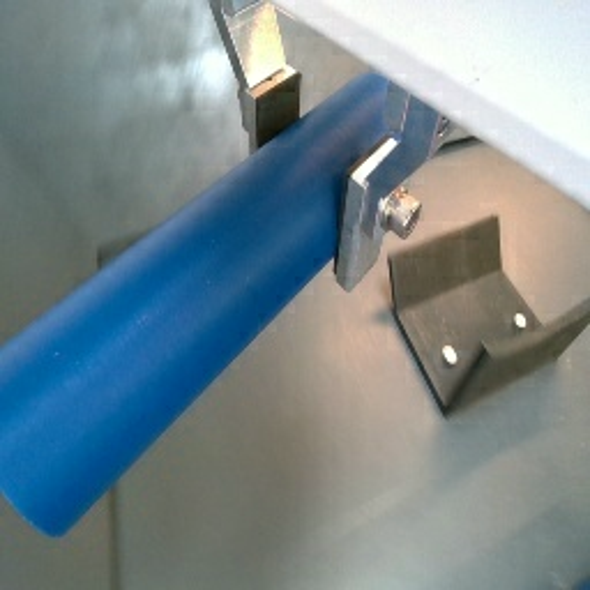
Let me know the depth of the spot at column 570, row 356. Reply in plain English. It's roughly 31.4 cm from the lens.
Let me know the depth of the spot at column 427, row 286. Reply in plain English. It's roughly 32.8 cm from the lens.
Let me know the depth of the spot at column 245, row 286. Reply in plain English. It's roughly 11.6 cm from the lens.
